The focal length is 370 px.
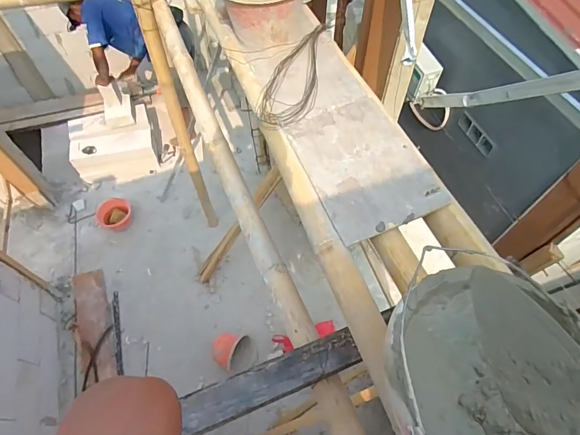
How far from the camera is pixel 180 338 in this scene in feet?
7.349

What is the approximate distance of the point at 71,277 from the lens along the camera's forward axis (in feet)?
7.759

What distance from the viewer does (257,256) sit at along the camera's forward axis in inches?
32.90

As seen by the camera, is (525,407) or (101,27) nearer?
(525,407)

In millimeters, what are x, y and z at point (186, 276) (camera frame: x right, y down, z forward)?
(-677, 389, 2451)

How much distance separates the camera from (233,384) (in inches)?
26.01

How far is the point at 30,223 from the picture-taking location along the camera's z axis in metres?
2.461

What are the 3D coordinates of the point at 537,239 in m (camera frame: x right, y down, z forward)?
(0.524, 0.047, 0.792)

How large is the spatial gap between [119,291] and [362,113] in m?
2.068

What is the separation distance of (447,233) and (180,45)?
99.8 centimetres

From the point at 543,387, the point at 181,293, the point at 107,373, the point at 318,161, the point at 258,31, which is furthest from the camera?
the point at 181,293

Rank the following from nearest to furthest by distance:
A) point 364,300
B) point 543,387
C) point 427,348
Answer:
point 543,387
point 427,348
point 364,300

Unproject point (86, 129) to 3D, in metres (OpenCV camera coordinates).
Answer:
(-1.388, -0.598, 2.550)

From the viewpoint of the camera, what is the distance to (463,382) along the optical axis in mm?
423

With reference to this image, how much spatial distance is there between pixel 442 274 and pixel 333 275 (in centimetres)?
21.1

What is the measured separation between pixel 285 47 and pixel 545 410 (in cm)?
87.0

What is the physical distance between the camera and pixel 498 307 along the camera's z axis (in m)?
0.361

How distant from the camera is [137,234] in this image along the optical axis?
253.5 centimetres

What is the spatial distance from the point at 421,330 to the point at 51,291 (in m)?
2.384

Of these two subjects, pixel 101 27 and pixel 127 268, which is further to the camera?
pixel 127 268

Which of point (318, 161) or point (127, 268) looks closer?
point (318, 161)

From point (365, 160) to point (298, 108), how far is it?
198mm

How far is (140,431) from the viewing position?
28.3 centimetres
